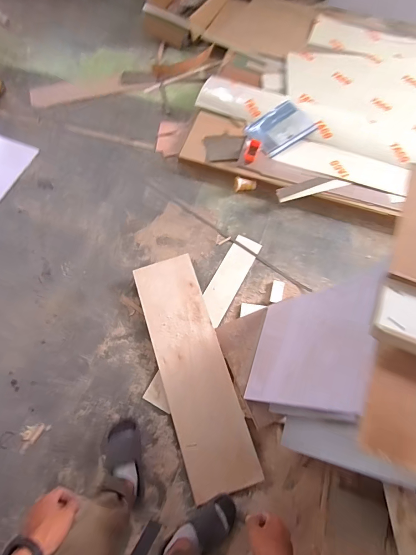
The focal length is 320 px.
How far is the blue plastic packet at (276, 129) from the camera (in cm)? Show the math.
Opposite edges: (261, 150), (311, 118)
True size ≈ 30.1 cm
Size in the image = √((311 - 261)² + (150 - 118)²) = 59 px
Distance = focal length × true size / size in the image = 320 × 30.1 / 59 = 163.3 cm
